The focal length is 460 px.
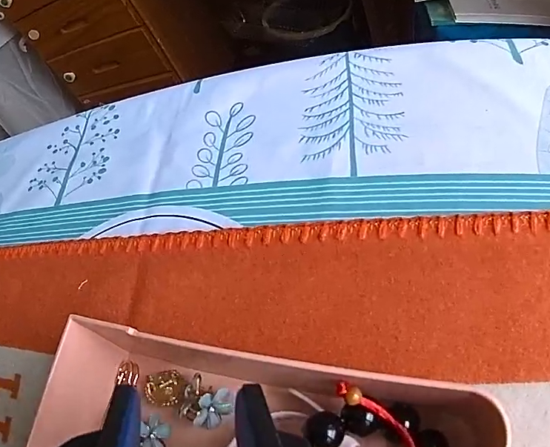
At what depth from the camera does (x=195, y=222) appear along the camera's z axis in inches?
9.97

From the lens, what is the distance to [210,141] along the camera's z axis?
0.940 feet

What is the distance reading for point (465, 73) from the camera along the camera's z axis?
25.5 cm

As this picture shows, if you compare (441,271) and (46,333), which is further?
(46,333)

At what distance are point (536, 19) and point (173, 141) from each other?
0.55 m

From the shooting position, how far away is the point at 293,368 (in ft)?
0.48

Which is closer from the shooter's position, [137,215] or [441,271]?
[441,271]

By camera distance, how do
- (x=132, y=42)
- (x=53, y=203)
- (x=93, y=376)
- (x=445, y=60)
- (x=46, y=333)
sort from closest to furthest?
1. (x=93, y=376)
2. (x=46, y=333)
3. (x=445, y=60)
4. (x=53, y=203)
5. (x=132, y=42)

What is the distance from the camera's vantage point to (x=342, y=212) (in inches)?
8.99

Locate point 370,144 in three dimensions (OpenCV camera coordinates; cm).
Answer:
(5.3, -4.4, 24.6)

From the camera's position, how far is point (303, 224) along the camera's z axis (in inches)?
8.96

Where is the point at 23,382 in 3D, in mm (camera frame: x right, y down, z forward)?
(-147, 93, 226)

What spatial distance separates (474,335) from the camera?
17.6 cm

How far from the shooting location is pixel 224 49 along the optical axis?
4.057 feet

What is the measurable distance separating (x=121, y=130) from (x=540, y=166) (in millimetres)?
282

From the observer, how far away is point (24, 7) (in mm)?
906

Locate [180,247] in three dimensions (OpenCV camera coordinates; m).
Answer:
(-0.051, 0.013, 0.244)

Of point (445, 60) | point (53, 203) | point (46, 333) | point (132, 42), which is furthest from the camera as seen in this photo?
point (132, 42)

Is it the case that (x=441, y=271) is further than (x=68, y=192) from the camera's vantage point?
No

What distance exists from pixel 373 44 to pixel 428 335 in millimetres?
910

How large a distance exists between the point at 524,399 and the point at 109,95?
4.094 ft

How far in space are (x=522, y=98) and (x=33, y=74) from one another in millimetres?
1293
